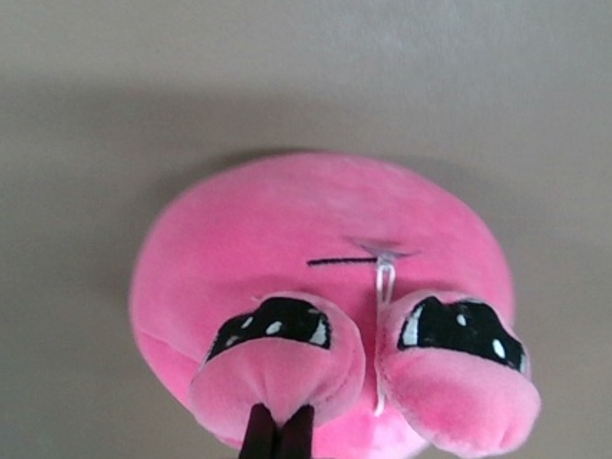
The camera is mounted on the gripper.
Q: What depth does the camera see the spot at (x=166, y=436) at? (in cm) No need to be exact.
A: 39
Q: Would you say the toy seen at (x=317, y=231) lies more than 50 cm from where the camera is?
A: No
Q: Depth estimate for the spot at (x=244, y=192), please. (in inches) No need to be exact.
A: 10
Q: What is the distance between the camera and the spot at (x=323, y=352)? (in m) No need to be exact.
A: 0.16
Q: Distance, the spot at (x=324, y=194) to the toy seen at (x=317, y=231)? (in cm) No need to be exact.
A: 2
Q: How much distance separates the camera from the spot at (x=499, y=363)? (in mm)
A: 175
